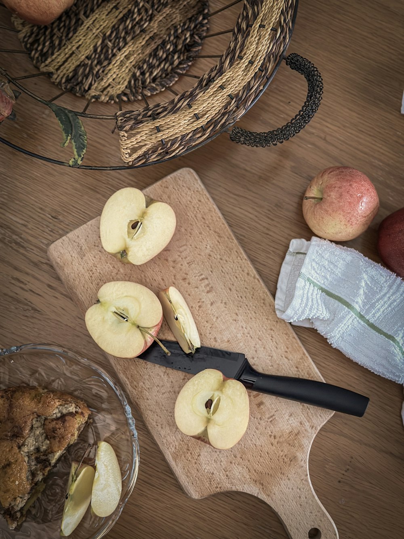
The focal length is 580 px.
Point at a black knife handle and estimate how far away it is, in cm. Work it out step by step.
Location: (306, 392)
Endpoints: (240, 377), (366, 406)
Span in the image = sqrt((366 - 240)**2 + (406 - 377)**2) = 129 px
Real span ~ 12.2 cm
Distance = focal length * real span / span in the image = 580 * 12.2 / 129 = 54.9 cm
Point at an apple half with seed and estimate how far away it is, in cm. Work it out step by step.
Location: (213, 409)
Endpoints: (188, 380), (240, 439)
Span in the image = sqrt((240 - 188)**2 + (439 - 380)**2) = 79 px
Real span ~ 7.1 cm
Distance = focal length * real span / span in the image = 580 * 7.1 / 79 = 52.1 cm
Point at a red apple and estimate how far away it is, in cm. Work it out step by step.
Location: (340, 203)
Endpoints: (312, 229), (368, 178)
Span in the image = sqrt((368 - 312)**2 + (229 - 178)**2) = 76 px
Real span ~ 7.3 cm
Distance = focal length * real span / span in the image = 580 * 7.3 / 76 = 55.7 cm
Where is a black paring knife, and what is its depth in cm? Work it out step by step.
Location: (256, 378)
Endpoints: (148, 349), (366, 407)
Span in the image = sqrt((366 - 148)**2 + (407 - 349)**2) = 226 px
Real span ~ 21.3 cm
Distance = focal length * real span / span in the image = 580 * 21.3 / 226 = 54.7 cm
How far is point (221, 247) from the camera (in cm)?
58.1
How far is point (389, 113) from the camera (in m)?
0.60
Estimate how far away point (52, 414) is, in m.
0.52
